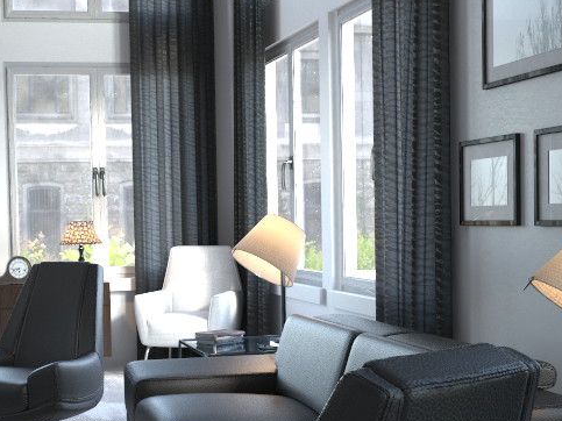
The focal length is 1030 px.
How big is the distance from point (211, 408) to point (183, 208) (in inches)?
144

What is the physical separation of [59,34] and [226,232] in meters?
1.78

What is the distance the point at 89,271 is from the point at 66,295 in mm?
153

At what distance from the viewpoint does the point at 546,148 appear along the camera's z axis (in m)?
3.57

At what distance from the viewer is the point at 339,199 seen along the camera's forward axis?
5.60m

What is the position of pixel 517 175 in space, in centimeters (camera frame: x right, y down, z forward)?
(82, -12, 375)

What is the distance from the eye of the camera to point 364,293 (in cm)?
526

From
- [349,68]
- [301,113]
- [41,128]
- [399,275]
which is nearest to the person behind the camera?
[399,275]

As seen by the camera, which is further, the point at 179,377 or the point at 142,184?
the point at 142,184

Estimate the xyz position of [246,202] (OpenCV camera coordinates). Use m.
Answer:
(-0.23, -0.05, 6.85)

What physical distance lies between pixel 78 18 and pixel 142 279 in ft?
6.01

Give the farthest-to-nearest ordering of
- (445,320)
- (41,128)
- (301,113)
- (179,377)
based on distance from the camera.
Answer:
(41,128)
(301,113)
(445,320)
(179,377)

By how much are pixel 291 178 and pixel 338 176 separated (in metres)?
0.77

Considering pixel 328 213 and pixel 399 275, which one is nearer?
pixel 399 275

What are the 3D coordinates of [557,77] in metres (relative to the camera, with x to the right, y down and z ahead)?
(0.90, -0.43, 3.53)

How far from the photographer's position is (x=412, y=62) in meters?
4.36

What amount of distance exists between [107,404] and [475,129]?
8.51 ft

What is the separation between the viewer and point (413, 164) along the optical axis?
14.1 ft

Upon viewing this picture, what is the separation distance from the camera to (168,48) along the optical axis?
706 cm

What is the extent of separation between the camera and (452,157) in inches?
167

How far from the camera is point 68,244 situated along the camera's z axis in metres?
6.48

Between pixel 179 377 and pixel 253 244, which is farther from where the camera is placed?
pixel 253 244

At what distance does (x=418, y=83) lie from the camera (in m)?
4.29
